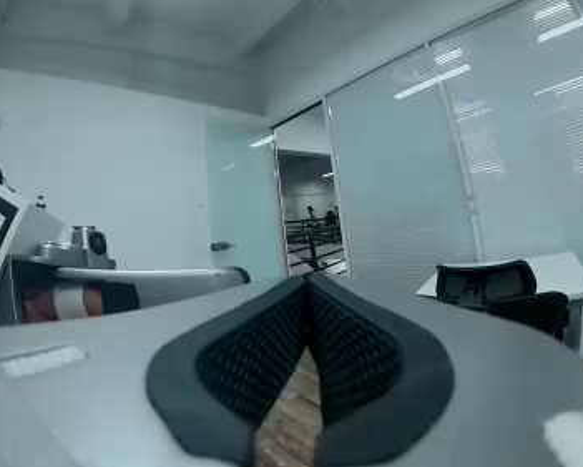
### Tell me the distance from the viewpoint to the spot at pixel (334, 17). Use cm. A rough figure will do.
190 cm

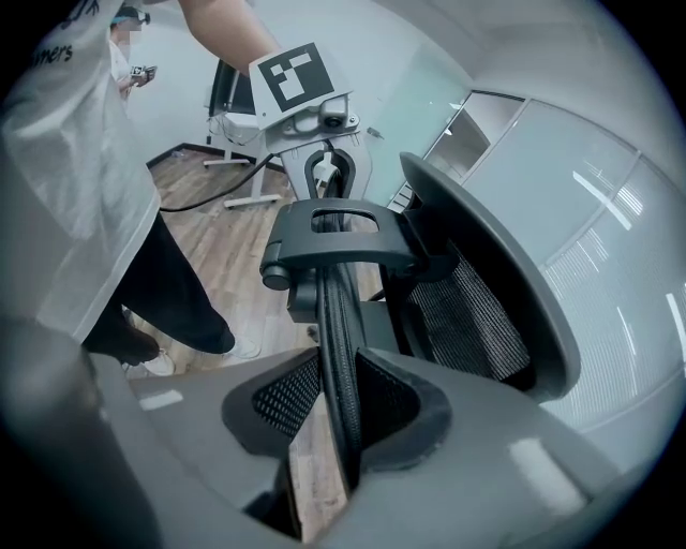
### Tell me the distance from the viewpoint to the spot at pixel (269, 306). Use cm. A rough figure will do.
101 cm

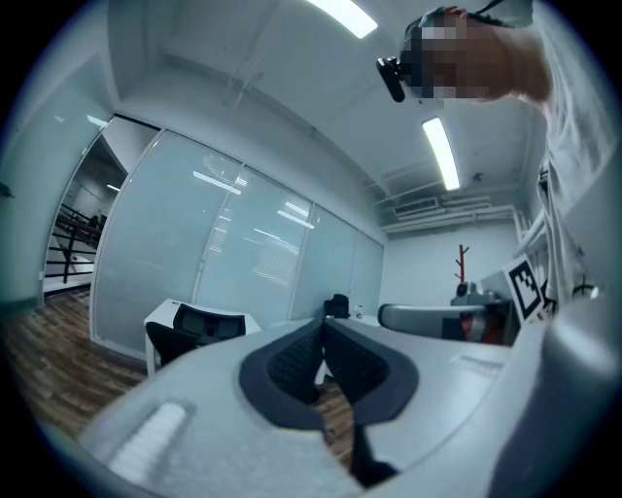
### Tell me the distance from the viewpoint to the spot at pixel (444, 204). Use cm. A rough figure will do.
217 cm

